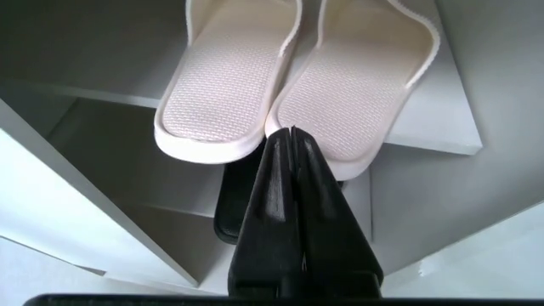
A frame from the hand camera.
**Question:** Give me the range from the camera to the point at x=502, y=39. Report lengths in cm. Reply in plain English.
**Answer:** The picture puts the point at x=502, y=39 at a depth of 21.1 cm.

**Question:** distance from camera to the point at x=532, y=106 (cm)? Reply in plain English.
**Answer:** The scene depth at the point at x=532, y=106 is 17.5 cm.

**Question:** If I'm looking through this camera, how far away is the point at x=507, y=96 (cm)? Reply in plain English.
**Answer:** The depth of the point at x=507, y=96 is 19.6 cm.

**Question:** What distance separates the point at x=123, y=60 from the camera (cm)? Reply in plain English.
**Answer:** In this image, the depth of the point at x=123, y=60 is roughly 28.9 cm.

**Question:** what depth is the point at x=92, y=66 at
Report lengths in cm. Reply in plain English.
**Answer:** In this image, the depth of the point at x=92, y=66 is roughly 28.3 cm.

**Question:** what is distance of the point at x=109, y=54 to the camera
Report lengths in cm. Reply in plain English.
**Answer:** The scene depth at the point at x=109, y=54 is 29.2 cm.

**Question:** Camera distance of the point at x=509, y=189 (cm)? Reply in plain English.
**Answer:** The point at x=509, y=189 sits 18.2 cm from the camera.

